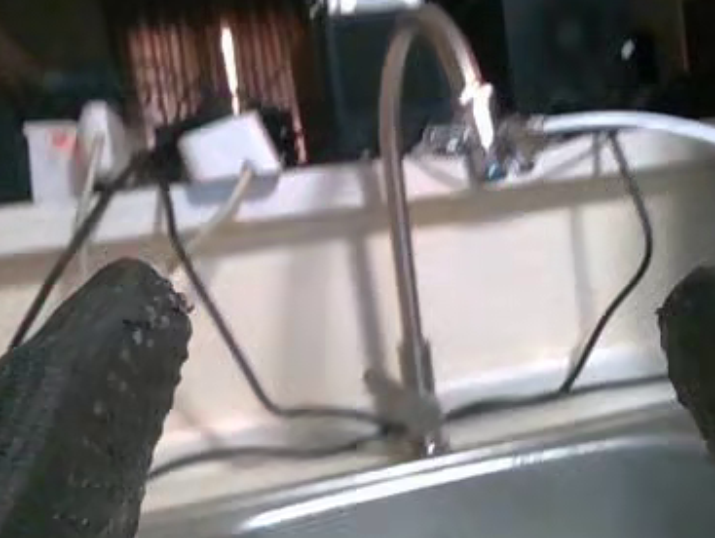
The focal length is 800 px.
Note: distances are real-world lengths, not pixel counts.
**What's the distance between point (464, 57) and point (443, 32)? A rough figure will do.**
about 0.03 m

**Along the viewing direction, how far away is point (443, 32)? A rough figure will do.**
about 0.46 m

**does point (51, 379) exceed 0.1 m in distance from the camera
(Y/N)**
N

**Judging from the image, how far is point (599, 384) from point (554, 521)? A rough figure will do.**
about 0.15 m

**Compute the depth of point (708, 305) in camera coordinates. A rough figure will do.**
about 0.09 m

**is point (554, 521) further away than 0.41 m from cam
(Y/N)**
Y

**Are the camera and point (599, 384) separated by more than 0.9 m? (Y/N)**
N

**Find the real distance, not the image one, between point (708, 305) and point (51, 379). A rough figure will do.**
about 0.07 m

